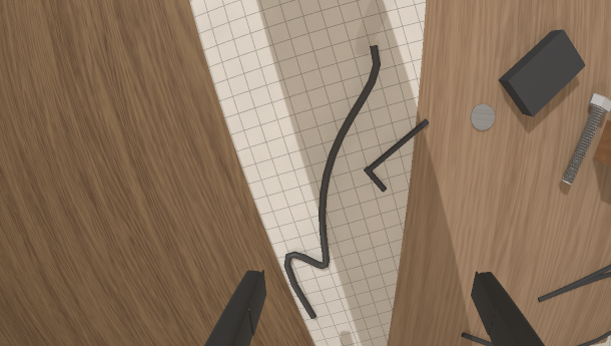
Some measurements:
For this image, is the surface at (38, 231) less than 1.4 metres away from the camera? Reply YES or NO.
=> YES
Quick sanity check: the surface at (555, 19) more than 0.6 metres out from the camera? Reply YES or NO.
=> NO
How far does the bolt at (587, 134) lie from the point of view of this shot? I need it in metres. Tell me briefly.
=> 0.255 metres or so.
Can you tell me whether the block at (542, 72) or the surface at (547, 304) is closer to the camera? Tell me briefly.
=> Closer: the block at (542, 72)
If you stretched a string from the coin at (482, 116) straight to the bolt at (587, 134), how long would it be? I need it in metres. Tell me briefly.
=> roughly 0.097 metres
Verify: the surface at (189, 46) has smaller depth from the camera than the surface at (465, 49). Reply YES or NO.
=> NO
